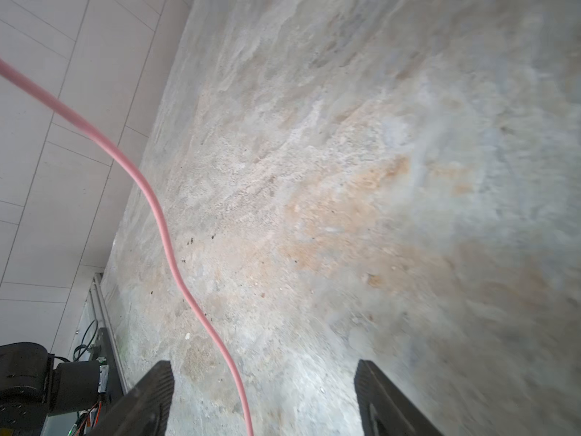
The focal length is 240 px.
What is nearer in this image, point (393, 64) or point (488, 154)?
point (488, 154)

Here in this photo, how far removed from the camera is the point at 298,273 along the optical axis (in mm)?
176

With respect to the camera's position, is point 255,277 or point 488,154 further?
point 255,277

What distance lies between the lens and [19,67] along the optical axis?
16.62 inches

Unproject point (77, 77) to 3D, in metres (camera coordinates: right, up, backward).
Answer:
(-0.444, 0.274, -0.482)

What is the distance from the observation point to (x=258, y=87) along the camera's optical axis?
0.279 m

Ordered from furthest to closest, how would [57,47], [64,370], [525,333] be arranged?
[57,47] > [64,370] > [525,333]

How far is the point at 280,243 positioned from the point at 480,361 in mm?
128

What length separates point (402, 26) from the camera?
17.9 cm

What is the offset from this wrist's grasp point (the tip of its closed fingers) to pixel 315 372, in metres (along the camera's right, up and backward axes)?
(0.027, -0.033, -0.058)

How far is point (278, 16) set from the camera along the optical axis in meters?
0.289

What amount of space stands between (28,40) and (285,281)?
652mm

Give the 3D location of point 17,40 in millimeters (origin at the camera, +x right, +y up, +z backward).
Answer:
(-502, 307, -417)

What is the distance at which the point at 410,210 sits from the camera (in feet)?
0.465

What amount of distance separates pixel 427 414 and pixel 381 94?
169mm

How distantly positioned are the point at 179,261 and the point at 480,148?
297mm

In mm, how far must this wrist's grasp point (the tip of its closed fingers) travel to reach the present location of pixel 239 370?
115

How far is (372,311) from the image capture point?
0.452ft

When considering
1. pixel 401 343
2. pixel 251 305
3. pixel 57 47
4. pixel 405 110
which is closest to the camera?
pixel 401 343

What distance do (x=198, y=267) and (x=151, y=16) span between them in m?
0.600

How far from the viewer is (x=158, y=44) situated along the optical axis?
0.572m

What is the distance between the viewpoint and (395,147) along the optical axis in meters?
0.157

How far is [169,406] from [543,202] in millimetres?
162

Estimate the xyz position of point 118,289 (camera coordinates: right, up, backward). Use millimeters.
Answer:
(-326, -127, -423)

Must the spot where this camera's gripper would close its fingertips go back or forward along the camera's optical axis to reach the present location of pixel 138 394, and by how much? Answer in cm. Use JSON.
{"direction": "back", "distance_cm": 2.5}

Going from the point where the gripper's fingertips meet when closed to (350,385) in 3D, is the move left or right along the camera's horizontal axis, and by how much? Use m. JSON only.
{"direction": "right", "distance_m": 0.045}
